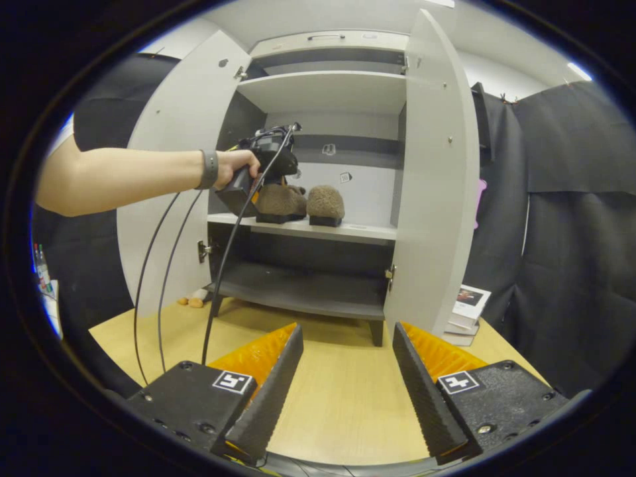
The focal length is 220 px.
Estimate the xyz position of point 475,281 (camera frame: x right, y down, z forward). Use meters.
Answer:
(0.799, 0.249, 0.851)

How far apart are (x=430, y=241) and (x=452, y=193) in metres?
0.077

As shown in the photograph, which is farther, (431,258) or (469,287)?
(469,287)

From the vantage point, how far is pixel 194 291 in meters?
0.450

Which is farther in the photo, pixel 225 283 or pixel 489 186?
pixel 489 186

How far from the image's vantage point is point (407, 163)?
1.188 feet

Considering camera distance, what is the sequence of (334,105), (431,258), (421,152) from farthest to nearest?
1. (334,105)
2. (421,152)
3. (431,258)

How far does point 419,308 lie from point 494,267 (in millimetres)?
960

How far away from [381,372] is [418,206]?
0.392 meters

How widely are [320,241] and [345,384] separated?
0.504 m

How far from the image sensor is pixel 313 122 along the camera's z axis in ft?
2.179

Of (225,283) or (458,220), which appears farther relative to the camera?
(225,283)

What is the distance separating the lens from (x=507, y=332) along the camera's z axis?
715mm

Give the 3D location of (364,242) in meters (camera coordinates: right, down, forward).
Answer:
(0.150, 0.016, 0.680)

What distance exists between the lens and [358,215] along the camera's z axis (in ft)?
2.272

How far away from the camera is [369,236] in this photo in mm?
427

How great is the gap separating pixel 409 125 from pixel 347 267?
53.0 centimetres

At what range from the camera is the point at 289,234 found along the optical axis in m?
0.737

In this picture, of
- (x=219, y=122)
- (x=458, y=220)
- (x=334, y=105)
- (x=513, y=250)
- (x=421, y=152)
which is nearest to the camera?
(x=458, y=220)

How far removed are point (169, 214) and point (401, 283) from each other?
1.580ft

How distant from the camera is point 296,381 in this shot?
1.087 feet

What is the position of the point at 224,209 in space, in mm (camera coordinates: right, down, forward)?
(-281, -97, 584)

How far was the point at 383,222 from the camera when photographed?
2.220 feet
